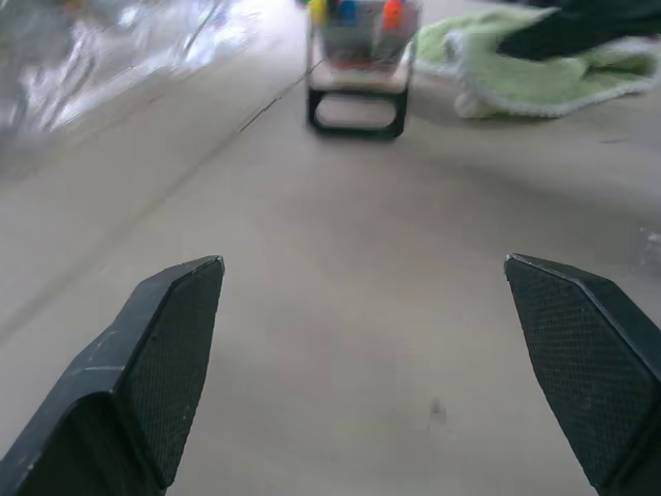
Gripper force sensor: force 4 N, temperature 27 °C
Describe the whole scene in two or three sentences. Two dark gripper fingers with textured inner faces reach in over a pale, mostly bare surface. Near the top are a dark-framed container with colourful items, a crumpled cloth with a light edge and a dark object above it. Clear, shiny plastic-like material lies at the upper left.
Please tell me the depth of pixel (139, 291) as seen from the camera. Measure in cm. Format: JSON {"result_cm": 7.3}
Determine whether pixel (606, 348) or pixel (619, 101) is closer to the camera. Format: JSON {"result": "pixel (606, 348)"}
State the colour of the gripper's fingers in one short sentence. The gripper's fingers are black.
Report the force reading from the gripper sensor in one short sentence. The gripper force reading is 4 N.
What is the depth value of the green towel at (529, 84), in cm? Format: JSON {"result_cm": 32.9}
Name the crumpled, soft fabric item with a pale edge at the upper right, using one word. Towel
